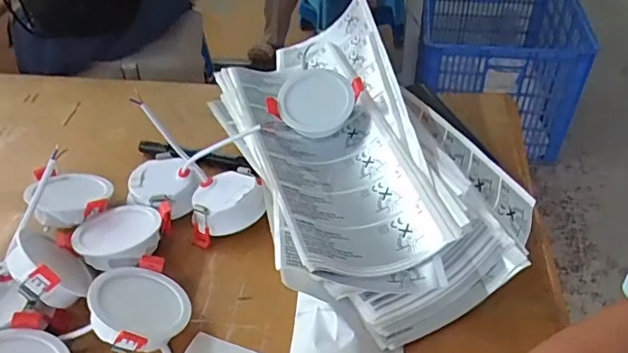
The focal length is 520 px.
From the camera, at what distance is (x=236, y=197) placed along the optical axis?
1.508 feet

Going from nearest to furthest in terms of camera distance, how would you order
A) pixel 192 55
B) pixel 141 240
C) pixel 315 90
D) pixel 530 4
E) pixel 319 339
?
1. pixel 319 339
2. pixel 141 240
3. pixel 315 90
4. pixel 192 55
5. pixel 530 4

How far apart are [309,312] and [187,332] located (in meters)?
0.094

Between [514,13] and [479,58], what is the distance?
0.714 meters

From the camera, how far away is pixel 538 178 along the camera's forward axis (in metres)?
1.761

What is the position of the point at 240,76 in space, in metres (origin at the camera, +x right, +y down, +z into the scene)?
(-0.080, -0.110, 0.571)

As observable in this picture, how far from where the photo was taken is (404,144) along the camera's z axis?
464 mm

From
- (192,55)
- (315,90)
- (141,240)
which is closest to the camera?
(141,240)

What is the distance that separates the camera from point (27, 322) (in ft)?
1.240

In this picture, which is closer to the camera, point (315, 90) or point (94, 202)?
point (94, 202)

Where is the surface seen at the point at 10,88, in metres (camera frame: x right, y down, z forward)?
(-0.390, -0.113, 0.672)

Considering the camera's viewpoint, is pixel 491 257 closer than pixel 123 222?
Yes

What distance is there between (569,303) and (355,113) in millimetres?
1078

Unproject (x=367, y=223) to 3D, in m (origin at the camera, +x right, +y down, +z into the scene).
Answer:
(0.043, 0.038, 0.424)

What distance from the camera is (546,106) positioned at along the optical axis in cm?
161.7

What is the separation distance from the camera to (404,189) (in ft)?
1.423

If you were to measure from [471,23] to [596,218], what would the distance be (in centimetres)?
104.3

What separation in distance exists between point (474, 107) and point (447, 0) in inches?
75.23

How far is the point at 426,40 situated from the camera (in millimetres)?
1697

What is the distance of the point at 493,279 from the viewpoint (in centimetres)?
40.1

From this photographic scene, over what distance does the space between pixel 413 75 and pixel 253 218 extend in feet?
5.048

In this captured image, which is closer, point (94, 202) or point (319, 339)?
point (319, 339)

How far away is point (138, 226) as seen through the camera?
1.491 ft
